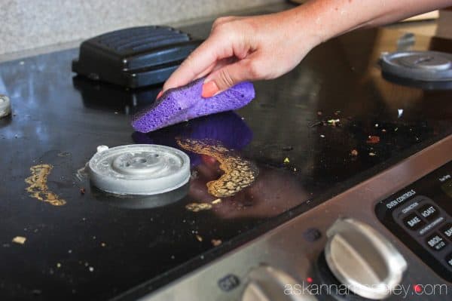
I want to know how far the purple sponge is from the camera. (in m)

0.864 m

How far into the scene is the round metal burner cover located at (139, 169), counting from the camera in m?

0.729 m

Give the 3D distance separating the purple sponge located at (190, 105) and the spot at pixel (132, 170). (in m)

0.153 m

